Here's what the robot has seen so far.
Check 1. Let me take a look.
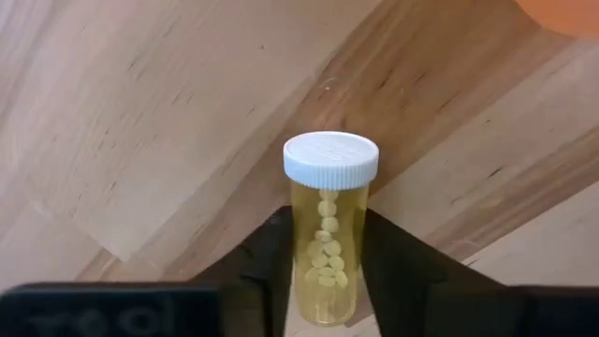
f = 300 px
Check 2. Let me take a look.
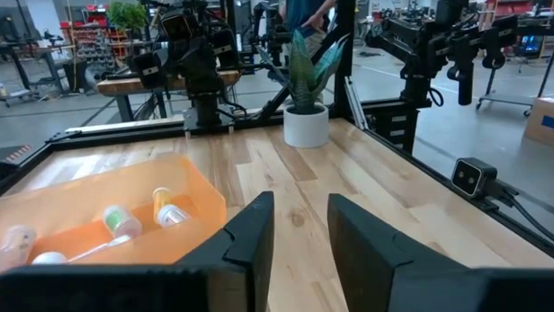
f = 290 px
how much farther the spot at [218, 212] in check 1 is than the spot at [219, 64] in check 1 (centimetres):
2.4
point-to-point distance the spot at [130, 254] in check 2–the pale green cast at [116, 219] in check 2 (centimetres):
11.5
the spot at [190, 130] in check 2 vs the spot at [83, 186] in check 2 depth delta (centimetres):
33.0
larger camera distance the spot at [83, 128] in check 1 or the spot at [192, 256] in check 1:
spot at [192, 256] in check 1
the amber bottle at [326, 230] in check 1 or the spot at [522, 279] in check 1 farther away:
spot at [522, 279] in check 1
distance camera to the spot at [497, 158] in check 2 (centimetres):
224.1
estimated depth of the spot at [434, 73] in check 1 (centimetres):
9.2
